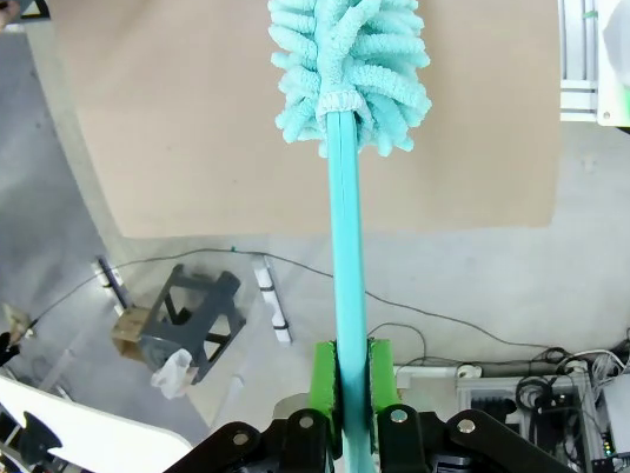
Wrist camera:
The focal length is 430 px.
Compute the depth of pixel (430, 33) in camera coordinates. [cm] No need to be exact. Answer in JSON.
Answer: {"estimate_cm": 37}
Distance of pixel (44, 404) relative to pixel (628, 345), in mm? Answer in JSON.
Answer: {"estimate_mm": 2363}
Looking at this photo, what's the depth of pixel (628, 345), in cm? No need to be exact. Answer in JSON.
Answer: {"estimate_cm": 149}
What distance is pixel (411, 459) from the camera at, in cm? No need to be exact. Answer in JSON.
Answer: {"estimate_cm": 9}
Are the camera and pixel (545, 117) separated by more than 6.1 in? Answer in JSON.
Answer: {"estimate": true}
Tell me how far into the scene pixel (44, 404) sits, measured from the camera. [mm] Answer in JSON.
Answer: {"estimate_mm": 1209}
